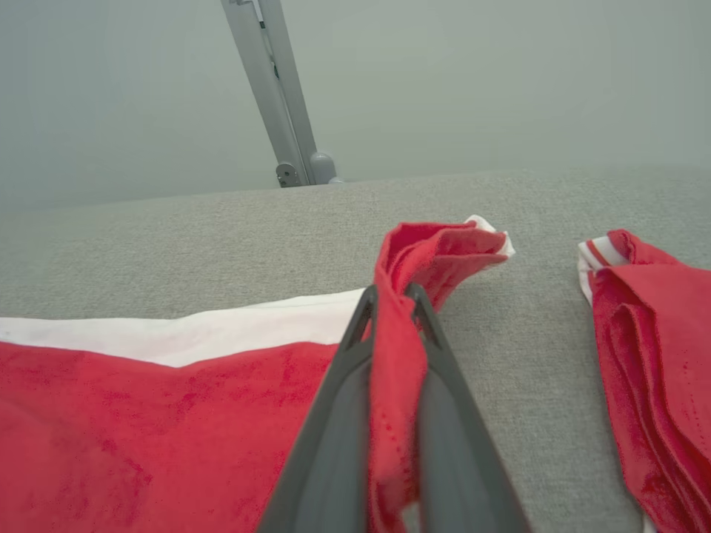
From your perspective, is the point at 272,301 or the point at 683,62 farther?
the point at 683,62

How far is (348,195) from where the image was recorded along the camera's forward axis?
1.104ft

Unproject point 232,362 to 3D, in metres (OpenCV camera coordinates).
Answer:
(-0.065, 0.051, 0.200)

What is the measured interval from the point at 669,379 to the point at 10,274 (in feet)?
1.480

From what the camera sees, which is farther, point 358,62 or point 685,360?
point 358,62

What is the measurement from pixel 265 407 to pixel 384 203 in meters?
0.196

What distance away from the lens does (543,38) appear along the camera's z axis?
0.470 m

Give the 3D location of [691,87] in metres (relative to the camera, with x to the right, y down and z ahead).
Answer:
(0.490, -0.262, 0.485)

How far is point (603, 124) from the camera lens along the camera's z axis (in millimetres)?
540

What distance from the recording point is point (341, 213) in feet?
1.029

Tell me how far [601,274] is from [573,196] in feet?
0.449

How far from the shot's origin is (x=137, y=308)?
25.5cm

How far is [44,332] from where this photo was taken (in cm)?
24.4

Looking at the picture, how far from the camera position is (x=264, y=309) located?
0.233m

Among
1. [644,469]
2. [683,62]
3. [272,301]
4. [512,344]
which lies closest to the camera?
[644,469]

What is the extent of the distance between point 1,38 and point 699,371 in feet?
2.772

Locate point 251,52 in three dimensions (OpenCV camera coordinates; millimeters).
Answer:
(-147, -304, 520)

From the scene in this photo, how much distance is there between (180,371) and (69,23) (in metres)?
0.578

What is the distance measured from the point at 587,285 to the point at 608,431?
8.6cm

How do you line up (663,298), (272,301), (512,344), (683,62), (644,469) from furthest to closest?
(683,62) > (272,301) > (512,344) > (663,298) > (644,469)

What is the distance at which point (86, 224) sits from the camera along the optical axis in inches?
14.14

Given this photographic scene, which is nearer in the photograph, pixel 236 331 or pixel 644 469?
pixel 644 469

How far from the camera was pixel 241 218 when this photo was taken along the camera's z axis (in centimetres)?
33.0
